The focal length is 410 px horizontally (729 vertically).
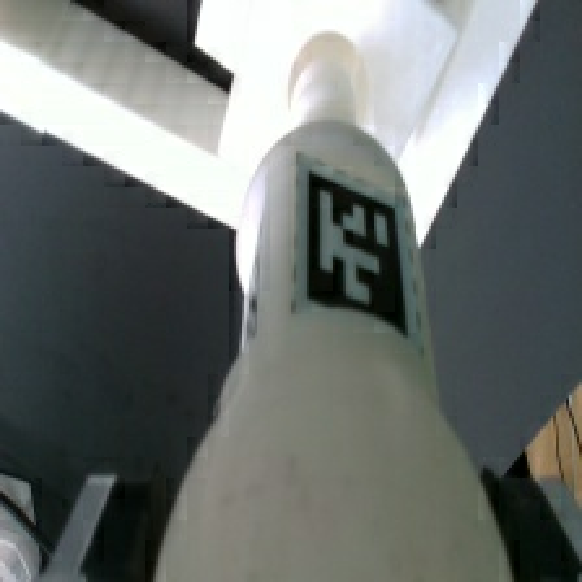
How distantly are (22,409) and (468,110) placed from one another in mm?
325

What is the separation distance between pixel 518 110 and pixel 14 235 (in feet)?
0.906

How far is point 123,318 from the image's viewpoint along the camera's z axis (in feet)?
0.869

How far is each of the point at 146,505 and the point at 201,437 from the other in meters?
0.239

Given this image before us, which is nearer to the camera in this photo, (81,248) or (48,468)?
(81,248)

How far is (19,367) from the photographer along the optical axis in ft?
0.953

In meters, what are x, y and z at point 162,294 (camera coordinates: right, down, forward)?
(-0.083, 0.003, 0.255)

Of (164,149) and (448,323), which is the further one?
(448,323)

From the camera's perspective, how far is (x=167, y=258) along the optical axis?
0.795ft

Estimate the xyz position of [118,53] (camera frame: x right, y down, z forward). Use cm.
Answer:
(-7.6, -5.6, 17.6)

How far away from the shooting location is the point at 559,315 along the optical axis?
0.257 m

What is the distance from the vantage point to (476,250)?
0.780 ft

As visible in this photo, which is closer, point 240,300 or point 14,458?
point 240,300

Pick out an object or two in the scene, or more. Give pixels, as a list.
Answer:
- bulb (333, 287)

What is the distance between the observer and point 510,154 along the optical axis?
0.691ft

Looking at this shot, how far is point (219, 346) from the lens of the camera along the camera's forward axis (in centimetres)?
27.4

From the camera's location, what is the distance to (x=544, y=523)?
0.081 metres

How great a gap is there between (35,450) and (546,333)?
1.252 feet
